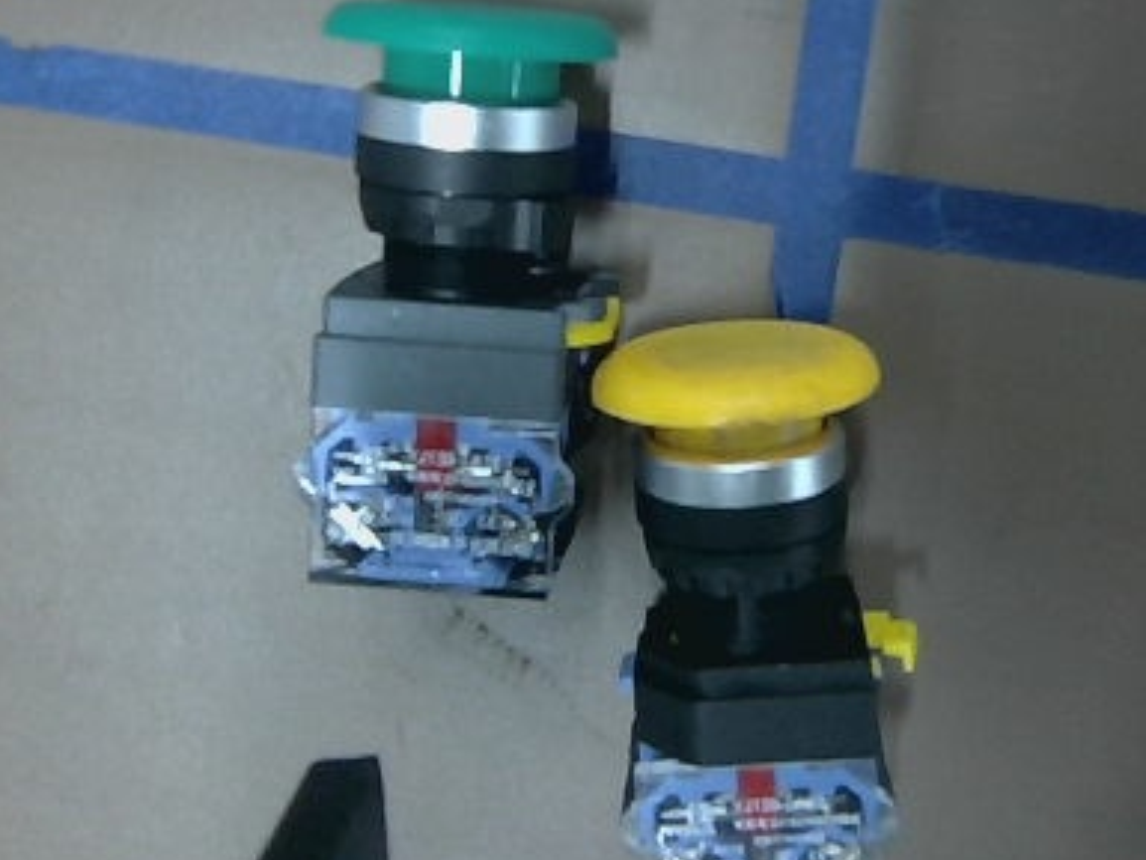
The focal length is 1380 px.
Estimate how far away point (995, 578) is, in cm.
21.0
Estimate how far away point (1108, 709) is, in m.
0.212
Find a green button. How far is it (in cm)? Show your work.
Pixel: (450, 52)
Opposite edges: (465, 99), (473, 4)
Span in pixels = √((473 - 465)² + (99 - 4)²) = 95 px
Real span ≈ 1.2 cm
Depth = focal length · real span / span in pixels = 1380 · 1.2 / 95 = 17.4 cm
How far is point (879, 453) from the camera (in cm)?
20.9
